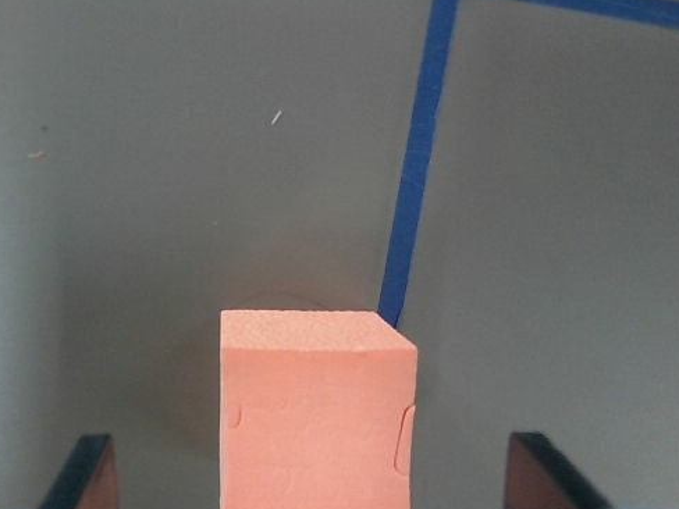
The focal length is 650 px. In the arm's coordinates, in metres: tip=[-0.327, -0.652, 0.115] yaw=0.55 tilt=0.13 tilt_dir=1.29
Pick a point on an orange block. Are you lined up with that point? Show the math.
Orange block: at (316, 399)
Spot straight below the gripper: (291, 408)
Error right in the image ~ 0.007 m
Error up in the image ~ 0.003 m
Image right, in the arm's axes = (cos(yaw), sin(yaw)) = (cos(0.55), sin(0.55)) = (0.853, 0.523)
Image up, in the arm's axes = (-sin(yaw), cos(yaw)) = (-0.523, 0.853)
Move = error right * image right + error up * image up = 0.007 * (0.853, 0.523) + 0.003 * (-0.523, 0.853) = (0.004, 0.006) m
New position = tip + move = (-0.327, -0.652) + (0.004, 0.006) = (-0.323, -0.646) m
Distance to move = sqrt(0.004**2 + 0.006**2) = 0.007 m
Lined up (within 0.02 m)? 0.007 < 0.02, so yes
